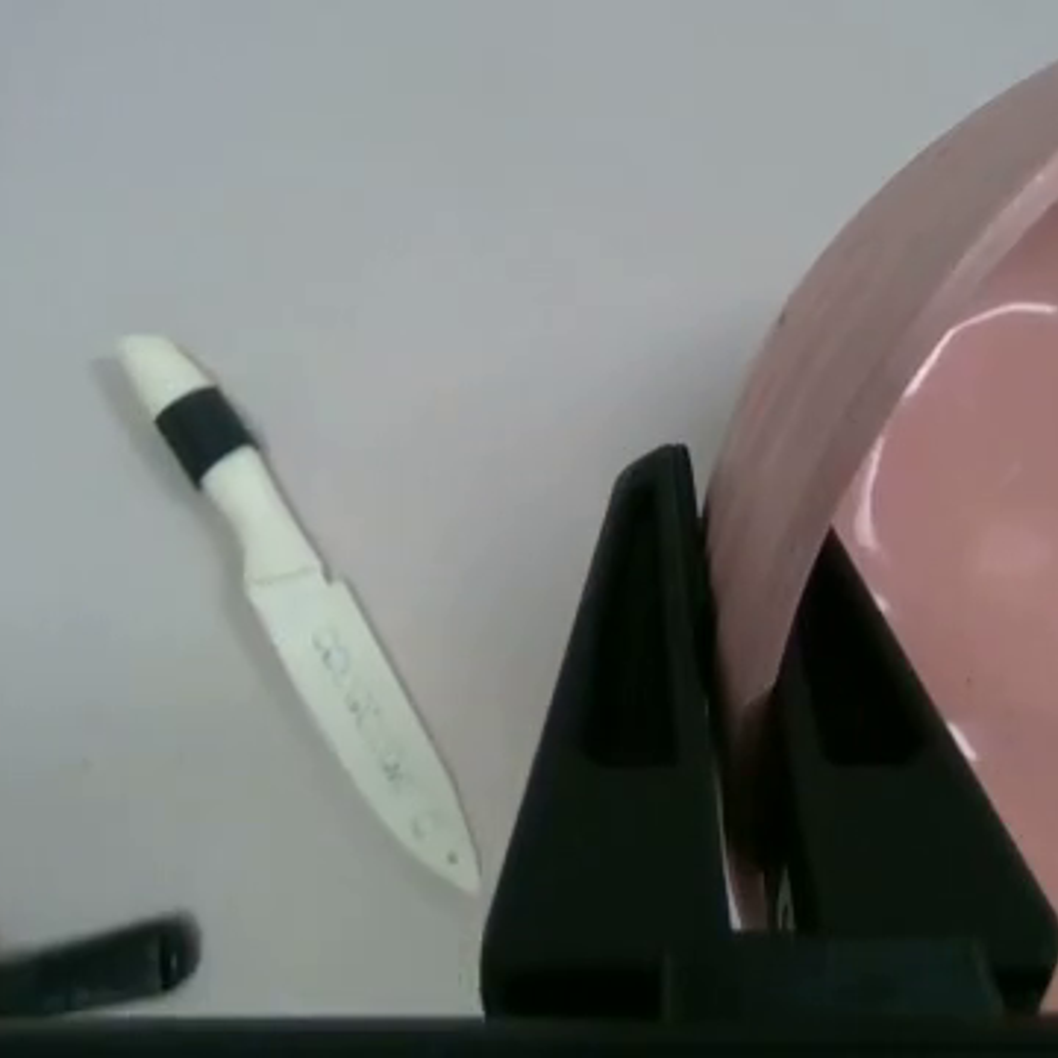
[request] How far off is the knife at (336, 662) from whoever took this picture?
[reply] 28.9 centimeters.
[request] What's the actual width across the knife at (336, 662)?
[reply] 2.6 centimeters wide.
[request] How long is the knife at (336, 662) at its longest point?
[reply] Around 19.8 centimeters long.
